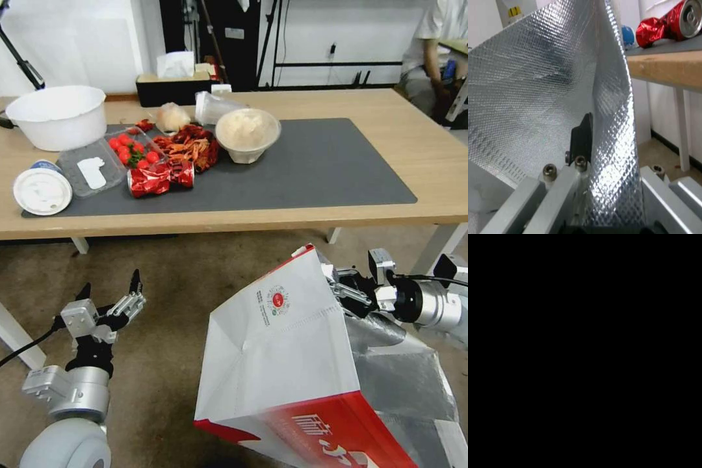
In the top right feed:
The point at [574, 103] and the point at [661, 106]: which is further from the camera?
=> The point at [661, 106]
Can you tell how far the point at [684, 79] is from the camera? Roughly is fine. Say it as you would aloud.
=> Eighteen centimetres
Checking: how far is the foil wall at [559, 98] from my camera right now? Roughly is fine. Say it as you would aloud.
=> Sixteen centimetres
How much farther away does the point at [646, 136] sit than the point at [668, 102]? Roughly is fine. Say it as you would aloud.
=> Twenty-seven centimetres
